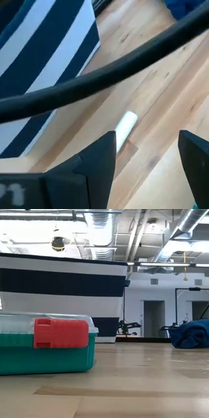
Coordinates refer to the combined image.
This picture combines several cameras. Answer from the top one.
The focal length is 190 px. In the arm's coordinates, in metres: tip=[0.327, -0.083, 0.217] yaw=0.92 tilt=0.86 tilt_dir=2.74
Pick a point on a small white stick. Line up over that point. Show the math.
Small white stick: at (126, 125)
Where the gripper would land: (177, 180)
Offset right in the image ≈ -0.086 m
Offset up in the image ≈ 0.101 m
Image right, in the arm's axes = (cos(yaw), sin(yaw)) = (cos(0.92), sin(0.92)) = (0.606, 0.796)
Image up, in the arm's axes = (-sin(yaw), cos(yaw)) = (-0.796, 0.606)
Move = offset right · image right + offset up · image up = -0.086 · (0.606, 0.796) + 0.101 · (-0.796, 0.606) = (-0.133, -0.007) m
Goal = tip + move = (0.327, -0.083) + (-0.133, -0.007) = (0.194, -0.090) m
Length of the move = √((-0.133)² + (-0.007)²) = 0.133 m
Lined up already (within 0.02 m)? 0.133 ≥ 0.02, so no
